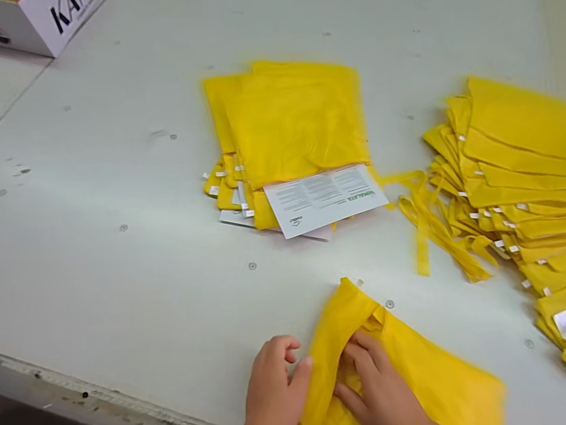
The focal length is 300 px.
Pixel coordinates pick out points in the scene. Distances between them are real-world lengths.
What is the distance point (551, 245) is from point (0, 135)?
1093 millimetres

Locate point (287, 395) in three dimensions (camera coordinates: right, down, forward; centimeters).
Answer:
(0.6, 22.0, 34.8)

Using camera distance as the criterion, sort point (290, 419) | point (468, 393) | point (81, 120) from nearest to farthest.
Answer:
point (290, 419) < point (468, 393) < point (81, 120)

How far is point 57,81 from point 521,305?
1.066 m

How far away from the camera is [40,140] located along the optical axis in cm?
61.5

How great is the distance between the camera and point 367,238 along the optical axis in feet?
1.820

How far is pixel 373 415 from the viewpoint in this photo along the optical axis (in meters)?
0.350

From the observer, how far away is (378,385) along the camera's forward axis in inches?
14.08

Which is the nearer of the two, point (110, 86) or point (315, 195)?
point (315, 195)

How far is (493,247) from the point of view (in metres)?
0.544

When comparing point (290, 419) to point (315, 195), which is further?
point (315, 195)

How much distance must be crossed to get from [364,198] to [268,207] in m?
0.179

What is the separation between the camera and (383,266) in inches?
21.31

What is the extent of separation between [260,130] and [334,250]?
0.952 ft

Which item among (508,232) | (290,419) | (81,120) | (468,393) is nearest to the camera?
(290,419)

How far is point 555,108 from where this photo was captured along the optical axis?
67.4 cm

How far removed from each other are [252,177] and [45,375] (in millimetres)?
451

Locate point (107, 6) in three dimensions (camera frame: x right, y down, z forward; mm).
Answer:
(-494, -578, 843)

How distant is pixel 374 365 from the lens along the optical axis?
371 millimetres

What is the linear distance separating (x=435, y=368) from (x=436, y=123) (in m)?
0.510

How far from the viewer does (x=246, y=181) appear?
56.4cm

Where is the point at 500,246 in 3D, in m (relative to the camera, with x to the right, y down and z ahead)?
(0.394, 0.062, 0.538)

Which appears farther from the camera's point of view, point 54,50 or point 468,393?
point 54,50
